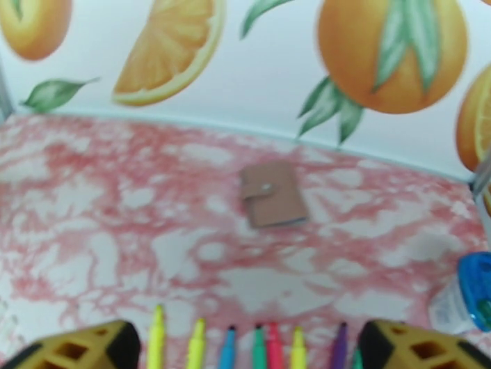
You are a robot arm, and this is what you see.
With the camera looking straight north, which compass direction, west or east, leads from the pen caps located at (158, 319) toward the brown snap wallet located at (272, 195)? east
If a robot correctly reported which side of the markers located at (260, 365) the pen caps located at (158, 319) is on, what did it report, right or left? left
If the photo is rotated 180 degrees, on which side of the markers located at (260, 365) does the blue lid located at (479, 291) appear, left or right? left
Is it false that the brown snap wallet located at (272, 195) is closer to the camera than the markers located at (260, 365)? yes
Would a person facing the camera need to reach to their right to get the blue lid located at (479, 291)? no
